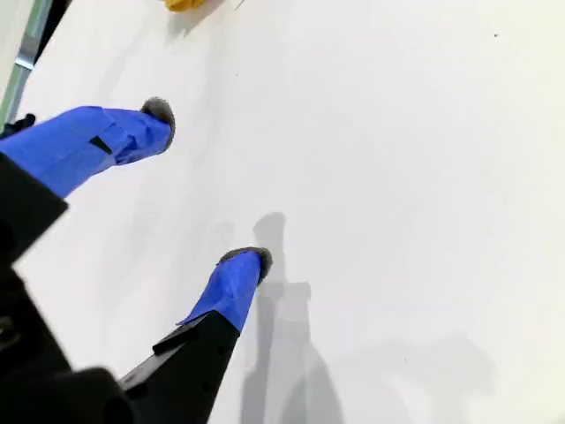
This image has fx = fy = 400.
the spot at pixel 513,193 depth from viewpoint	119 mm
depth at the spot at pixel 509,234	117 mm
viewer distance to the spot at pixel 411,263	134 mm
